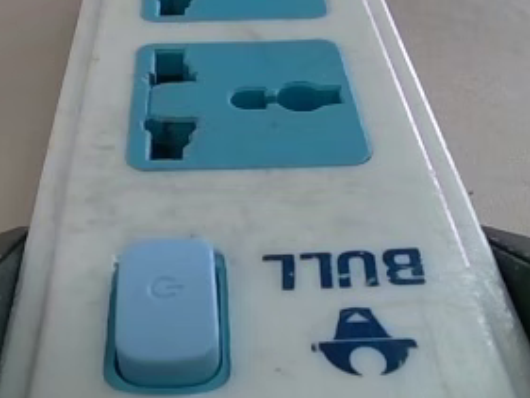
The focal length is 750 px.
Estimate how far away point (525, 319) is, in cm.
7.9
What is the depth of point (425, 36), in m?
0.178
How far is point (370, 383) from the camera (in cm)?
7.1
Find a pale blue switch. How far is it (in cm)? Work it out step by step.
Position in the image: (165, 317)
Edges: (115, 314), (217, 314)
Span in the image = 217 - 115 = 102 px
True span: about 1.0 cm
Distance = focal length * true span / span in the image = 750 * 1.0 / 102 = 7.4 cm
